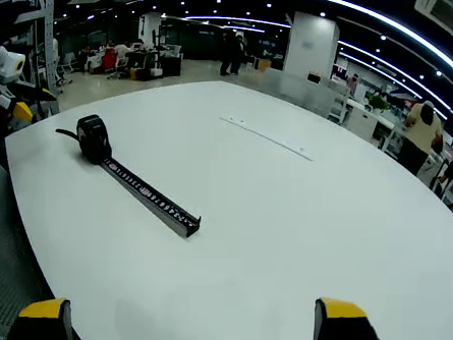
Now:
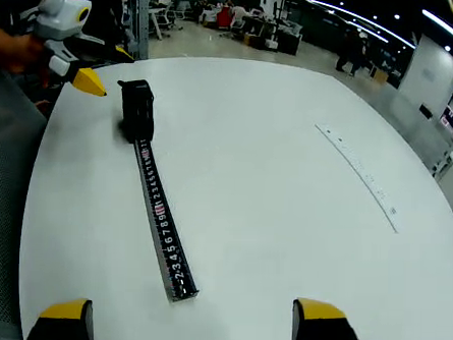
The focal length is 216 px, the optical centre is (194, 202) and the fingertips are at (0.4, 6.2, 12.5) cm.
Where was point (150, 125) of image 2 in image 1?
[108, 148]
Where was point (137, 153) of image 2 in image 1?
[107, 168]
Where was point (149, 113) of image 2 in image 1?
[105, 139]
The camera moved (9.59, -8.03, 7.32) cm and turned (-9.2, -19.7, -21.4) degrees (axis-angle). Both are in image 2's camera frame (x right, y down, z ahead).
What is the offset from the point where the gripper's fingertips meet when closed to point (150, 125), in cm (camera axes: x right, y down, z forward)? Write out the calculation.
Match in image 1: (108, 148)
Lens distortion: small
Without the rotation = (108, 148) rotated by (9.2, 19.7, 21.4) degrees = (214, 99)
Parallax in x = 214 - 150 = 64 px
Pixels from centre = 214 - 194 = 20 px
Depth = (focal length * move right - pixels from centre * move ahead) / parallax = (216 * 9.59 - 20 * 7.32) / 64 = (2071.44 - 146.4) / 64 = 1925.04 / 64 = 30.1 cm
Right of the camera ≈ -6.5 cm
Down from the camera ≈ -11.4 cm
From the fingertips = (right, down, depth) - fingertips = (-6.5, -11.4, 30.1) - (0.4, 6.2, 12.5) = (-6.9, -17.6, 17.6) cm
Is that point where the fingertips would close? no
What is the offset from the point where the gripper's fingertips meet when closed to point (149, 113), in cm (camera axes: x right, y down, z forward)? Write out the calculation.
Match in image 1: (105, 139)
Lens distortion: significant, but it mostly cancels in the depth
Without the rotation = (105, 139) rotated by (9.2, 19.7, 21.4) degrees = (214, 89)
Parallax in x = 214 - 149 = 65 px
Pixels from centre = 214 - 194 = 20 px
Depth = (focal length * move right - pixels from centre * move ahead) / parallax = (216 * 9.59 - 20 * 7.32) / 65 = (2071.44 - 146.4) / 65 = 1925.04 / 65 = 29.6 cm
Right of the camera ≈ -6.6 cm
Down from the camera ≈ -13.2 cm
From the fingertips = (right, down, depth) - fingertips = (-6.6, -13.2, 29.6) - (0.4, 6.2, 12.5) = (-7.0, -19.4, 17.1) cm
Is that point where the fingertips would close? no
